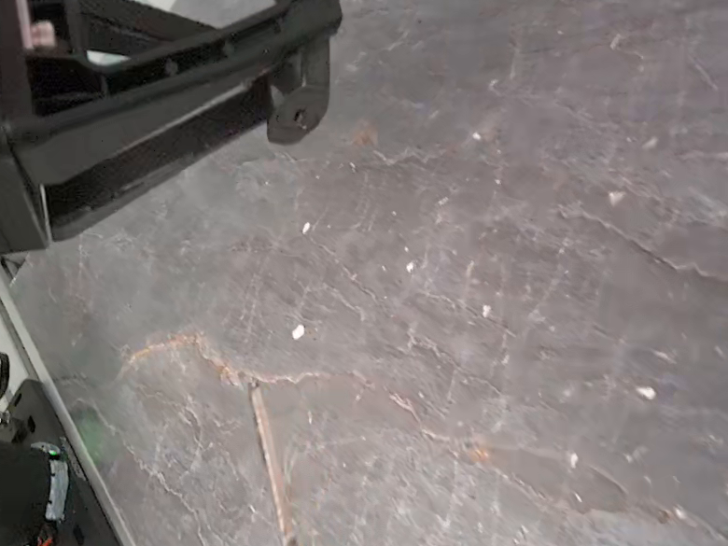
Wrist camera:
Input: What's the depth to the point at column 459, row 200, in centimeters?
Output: 31.0 cm.
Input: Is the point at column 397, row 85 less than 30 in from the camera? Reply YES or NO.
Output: YES.
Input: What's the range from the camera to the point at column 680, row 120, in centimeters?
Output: 26.3 cm.
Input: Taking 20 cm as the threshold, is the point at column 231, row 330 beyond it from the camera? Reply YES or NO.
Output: YES.
